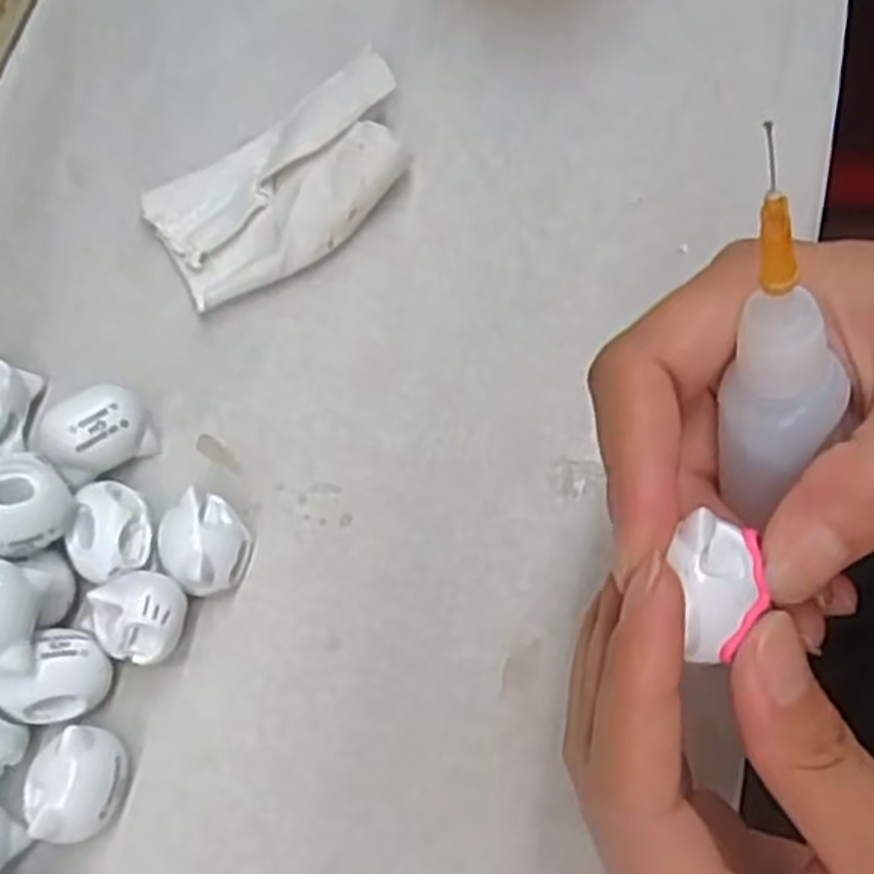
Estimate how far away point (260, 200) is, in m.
0.27
